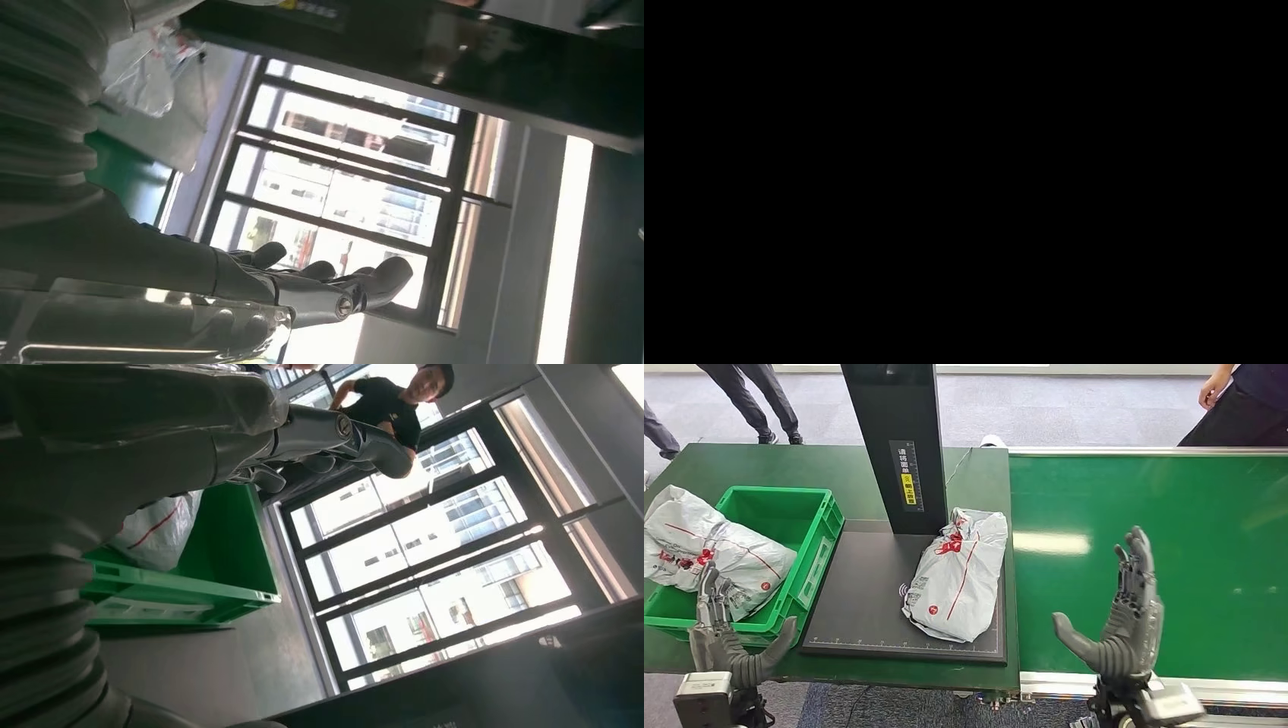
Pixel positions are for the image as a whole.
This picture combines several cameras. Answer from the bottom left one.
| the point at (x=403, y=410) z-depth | 1.962 m |
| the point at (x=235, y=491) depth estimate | 0.608 m |
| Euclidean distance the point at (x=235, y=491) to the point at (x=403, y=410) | 1.659 m |
